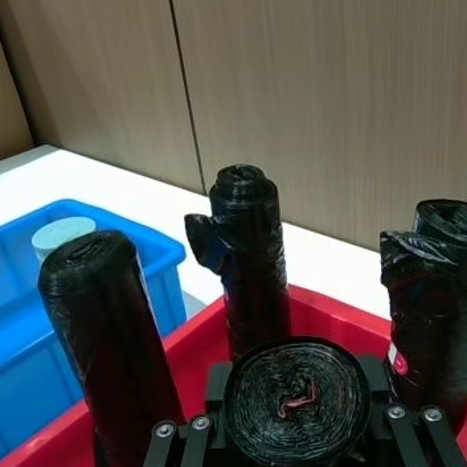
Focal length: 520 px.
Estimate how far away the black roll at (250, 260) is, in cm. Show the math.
Physical span ~ 4.6 cm
Opposite edges: (203, 265), (283, 257)
Span in the image = sqrt((283 - 203)**2 + (265 - 257)**2) = 80 px
Distance = focal length * physical span / span in the image = 520 * 4.6 / 80 = 29.9 cm
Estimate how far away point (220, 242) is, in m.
0.281
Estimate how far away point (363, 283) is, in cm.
46.0
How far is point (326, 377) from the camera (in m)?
0.142
